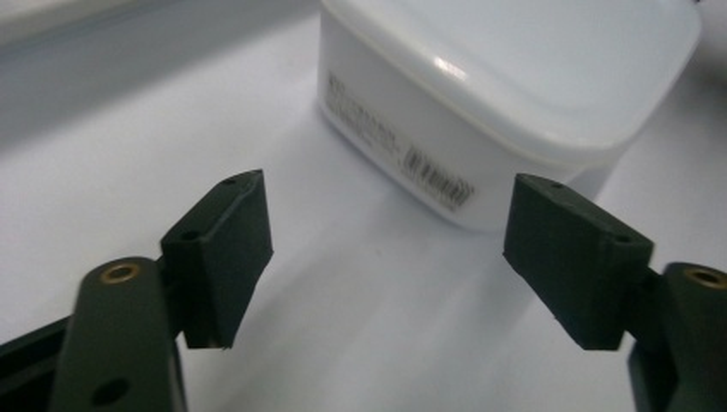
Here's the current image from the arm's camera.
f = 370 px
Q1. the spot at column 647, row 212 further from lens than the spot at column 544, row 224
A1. yes

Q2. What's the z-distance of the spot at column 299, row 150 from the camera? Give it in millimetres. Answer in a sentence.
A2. In this image, the depth of the spot at column 299, row 150 is roughly 155 millimeters.

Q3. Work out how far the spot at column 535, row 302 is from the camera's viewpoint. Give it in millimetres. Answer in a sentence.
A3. From where the picture was taken, the spot at column 535, row 302 is about 140 millimeters away.

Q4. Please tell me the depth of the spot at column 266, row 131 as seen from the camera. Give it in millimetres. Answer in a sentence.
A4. In this image, the depth of the spot at column 266, row 131 is roughly 157 millimeters.

